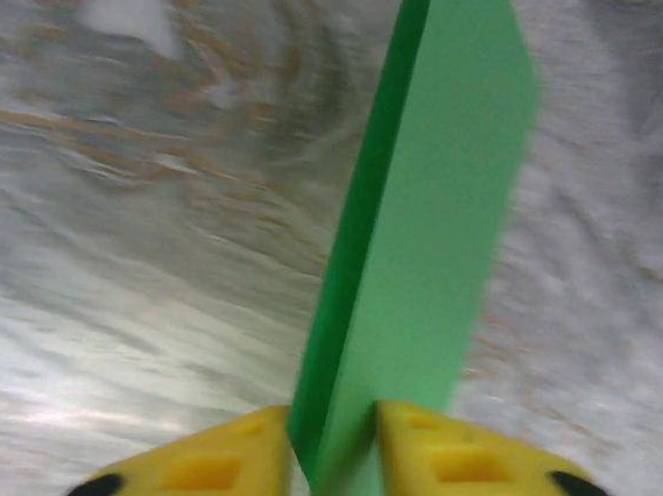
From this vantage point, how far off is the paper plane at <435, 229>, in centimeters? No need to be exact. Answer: 11 cm.
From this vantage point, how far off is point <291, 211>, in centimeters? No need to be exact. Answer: 13 cm.
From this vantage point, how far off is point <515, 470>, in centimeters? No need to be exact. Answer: 7 cm.
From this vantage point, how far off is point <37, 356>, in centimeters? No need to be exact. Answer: 12 cm.
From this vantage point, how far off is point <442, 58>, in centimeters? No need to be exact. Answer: 10 cm.
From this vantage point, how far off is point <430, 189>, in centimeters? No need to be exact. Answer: 10 cm.
